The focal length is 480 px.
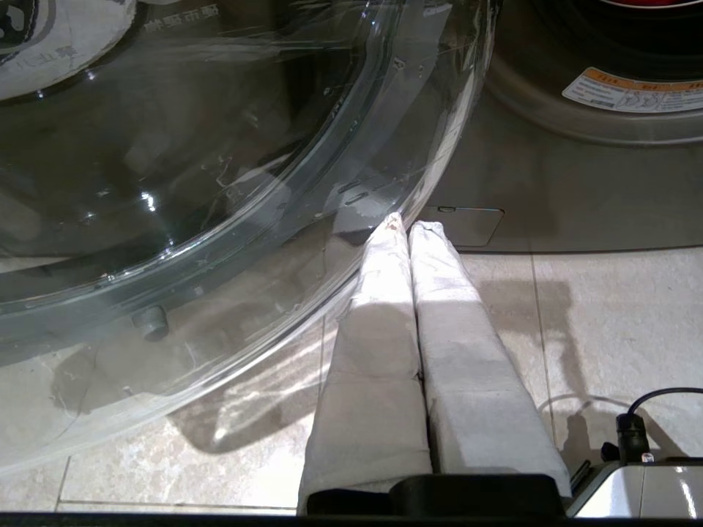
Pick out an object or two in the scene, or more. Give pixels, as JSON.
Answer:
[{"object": "glass door", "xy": [151, 184]}]

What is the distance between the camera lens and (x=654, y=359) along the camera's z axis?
0.710 meters

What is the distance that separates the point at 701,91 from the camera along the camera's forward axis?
1.643 feet

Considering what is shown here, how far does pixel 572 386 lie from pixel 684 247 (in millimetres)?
326

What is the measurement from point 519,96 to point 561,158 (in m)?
0.108

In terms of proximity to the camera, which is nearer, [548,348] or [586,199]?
[586,199]

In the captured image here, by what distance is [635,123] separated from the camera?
0.523 meters

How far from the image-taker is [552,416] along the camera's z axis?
67.6cm

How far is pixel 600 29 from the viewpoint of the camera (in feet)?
1.429

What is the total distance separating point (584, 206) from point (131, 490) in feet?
2.367

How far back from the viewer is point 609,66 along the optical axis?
0.473 m

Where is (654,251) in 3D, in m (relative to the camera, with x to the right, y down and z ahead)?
(0.508, -0.020, 0.787)

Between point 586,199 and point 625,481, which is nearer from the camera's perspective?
point 625,481

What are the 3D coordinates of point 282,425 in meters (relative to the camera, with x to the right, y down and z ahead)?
(-0.097, 0.228, 0.674)

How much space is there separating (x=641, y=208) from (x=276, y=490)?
63.4 centimetres

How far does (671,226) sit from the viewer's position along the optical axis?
0.707 metres

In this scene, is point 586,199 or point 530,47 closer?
point 530,47

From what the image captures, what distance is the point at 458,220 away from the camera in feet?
2.245
